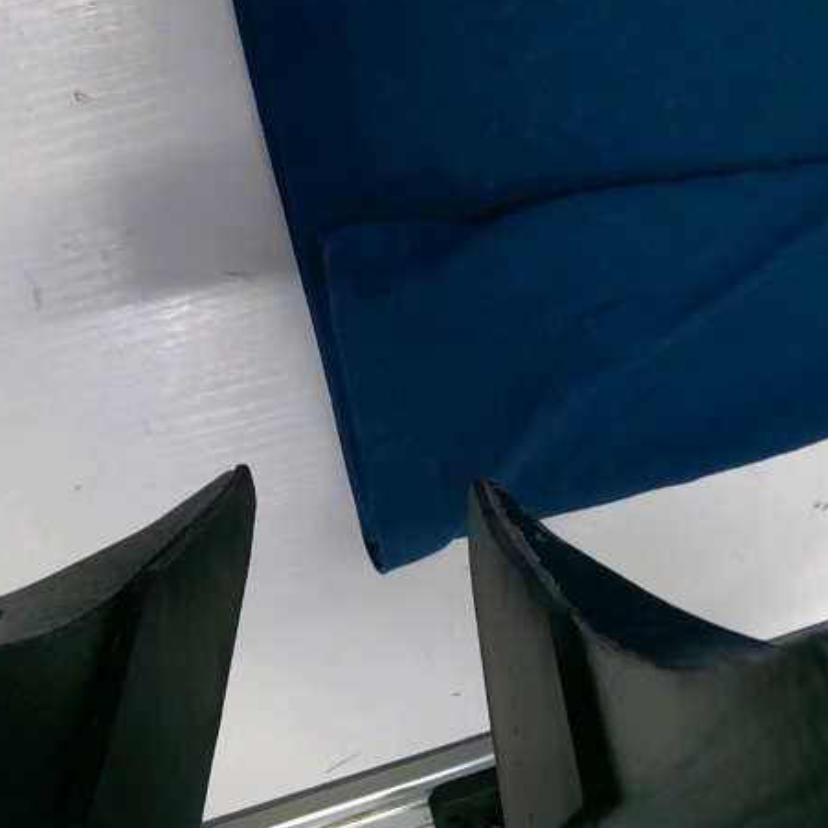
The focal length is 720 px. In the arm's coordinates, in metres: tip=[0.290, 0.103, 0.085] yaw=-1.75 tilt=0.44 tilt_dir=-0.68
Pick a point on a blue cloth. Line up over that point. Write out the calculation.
Blue cloth: pixel (571, 305)
Spot straight below the gripper: (313, 344)
Error right in the picture ≈ 0.082 m
Error up in the picture ≈ 0.007 m
Picture right, in the arm's axes = (cos(yaw), sin(yaw)) = (cos(-1.75), sin(-1.75)) = (-0.178, -0.984)
Picture up, in the arm's axes = (-sin(yaw), cos(yaw)) = (0.984, -0.178)
Move = error right · picture right + error up · picture up = 0.082 · (-0.178, -0.984) + 0.007 · (0.984, -0.178) = (-0.008, -0.082) m
Goal = tip + move = (0.290, 0.103) + (-0.008, -0.082) = (0.282, 0.021) m
Length of the move = √((-0.008)² + (-0.082)²) = 0.082 m
Lined up already (within 0.02 m)? 0.082 ≥ 0.02, so no
